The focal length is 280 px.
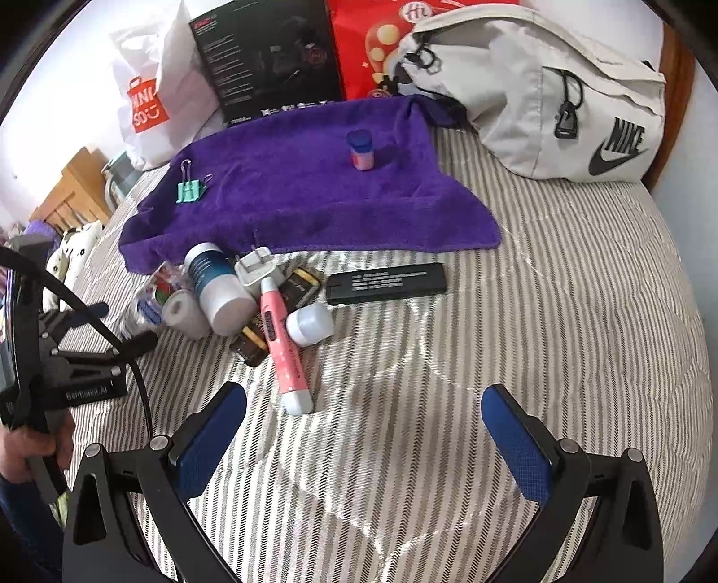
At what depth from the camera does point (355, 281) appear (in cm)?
17.9

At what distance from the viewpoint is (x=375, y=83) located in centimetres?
26.9

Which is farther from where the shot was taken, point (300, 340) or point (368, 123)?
point (368, 123)

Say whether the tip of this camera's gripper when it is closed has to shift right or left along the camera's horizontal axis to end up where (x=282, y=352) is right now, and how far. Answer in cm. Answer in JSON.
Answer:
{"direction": "left", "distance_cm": 4.8}

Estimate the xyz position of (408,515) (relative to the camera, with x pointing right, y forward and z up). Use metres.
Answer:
(0.024, 0.119, -0.115)

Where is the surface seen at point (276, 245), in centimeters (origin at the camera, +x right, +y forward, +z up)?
(-6.9, 20.4, 4.7)

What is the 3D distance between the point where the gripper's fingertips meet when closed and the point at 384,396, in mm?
31

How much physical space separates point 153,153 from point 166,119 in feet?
0.282

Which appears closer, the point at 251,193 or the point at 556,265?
the point at 556,265

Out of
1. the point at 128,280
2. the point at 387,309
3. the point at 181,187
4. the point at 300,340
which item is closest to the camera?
the point at 300,340

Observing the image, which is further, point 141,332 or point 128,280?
point 128,280

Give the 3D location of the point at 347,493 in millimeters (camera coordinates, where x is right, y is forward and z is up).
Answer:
(-10, 128, -105)

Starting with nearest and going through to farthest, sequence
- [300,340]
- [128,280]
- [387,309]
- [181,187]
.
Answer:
1. [300,340]
2. [387,309]
3. [128,280]
4. [181,187]

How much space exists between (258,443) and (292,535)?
2.49 inches

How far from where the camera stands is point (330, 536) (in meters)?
0.116

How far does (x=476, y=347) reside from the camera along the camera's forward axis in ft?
0.523

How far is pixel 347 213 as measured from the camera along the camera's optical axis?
0.589 ft

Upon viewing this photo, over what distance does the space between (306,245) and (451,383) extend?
0.141 metres

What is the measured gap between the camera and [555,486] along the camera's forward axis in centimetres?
4.7

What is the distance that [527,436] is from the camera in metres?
0.069

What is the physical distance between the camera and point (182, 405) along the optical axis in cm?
16.3

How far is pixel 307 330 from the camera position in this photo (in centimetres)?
15.8

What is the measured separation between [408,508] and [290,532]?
7.2cm

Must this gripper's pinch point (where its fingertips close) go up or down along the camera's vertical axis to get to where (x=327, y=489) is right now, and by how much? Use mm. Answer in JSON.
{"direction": "down", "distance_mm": 67}

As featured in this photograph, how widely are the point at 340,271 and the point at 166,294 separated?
13.9cm

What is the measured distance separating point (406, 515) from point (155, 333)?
0.799 feet

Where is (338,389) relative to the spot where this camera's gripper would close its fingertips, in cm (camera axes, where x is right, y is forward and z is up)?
(-1.7, 3.0, -1.3)
